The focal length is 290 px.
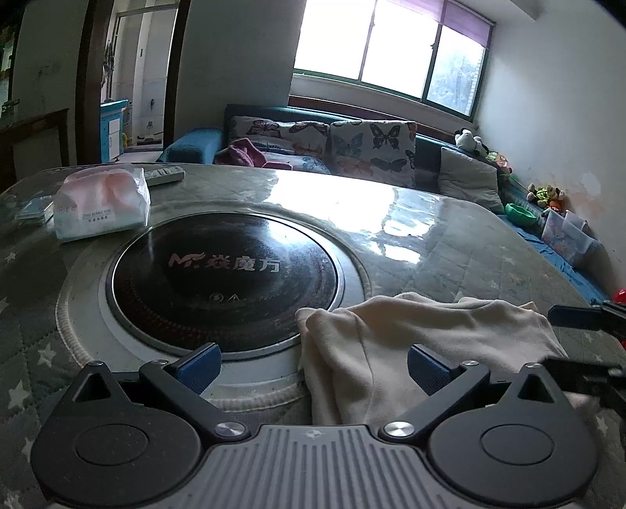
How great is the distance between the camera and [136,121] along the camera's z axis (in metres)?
3.06

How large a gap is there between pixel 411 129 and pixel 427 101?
1.16 meters

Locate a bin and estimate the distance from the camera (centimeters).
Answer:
(563, 235), 144.0 centimeters

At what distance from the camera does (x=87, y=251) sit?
246mm

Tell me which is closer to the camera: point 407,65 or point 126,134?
point 407,65

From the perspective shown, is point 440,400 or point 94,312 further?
point 94,312

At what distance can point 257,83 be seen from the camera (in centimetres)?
159.6

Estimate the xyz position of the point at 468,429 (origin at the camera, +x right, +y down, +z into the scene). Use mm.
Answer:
(35, 35, 53)

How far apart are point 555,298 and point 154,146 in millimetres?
4033

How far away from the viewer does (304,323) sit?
0.21 metres

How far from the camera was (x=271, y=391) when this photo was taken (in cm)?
17.4

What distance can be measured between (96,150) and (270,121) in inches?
58.09

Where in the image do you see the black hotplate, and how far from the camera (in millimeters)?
(223, 274), 266 millimeters

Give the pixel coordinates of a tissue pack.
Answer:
(102, 204)

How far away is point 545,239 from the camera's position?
5.256 feet

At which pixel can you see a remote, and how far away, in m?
[164, 174], 0.412 m

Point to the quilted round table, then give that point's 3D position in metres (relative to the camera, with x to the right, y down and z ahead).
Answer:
(450, 243), at (0.209, -0.050, 0.418)

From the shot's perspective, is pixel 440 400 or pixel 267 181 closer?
pixel 440 400

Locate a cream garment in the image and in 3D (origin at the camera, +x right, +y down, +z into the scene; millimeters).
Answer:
(430, 323), at (92, 38, 218)

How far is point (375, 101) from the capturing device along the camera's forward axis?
7.581ft

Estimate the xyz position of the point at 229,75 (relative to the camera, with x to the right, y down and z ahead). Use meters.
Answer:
(-0.567, -1.315, 1.520)

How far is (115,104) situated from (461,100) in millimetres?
3645

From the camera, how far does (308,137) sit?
5.436 feet
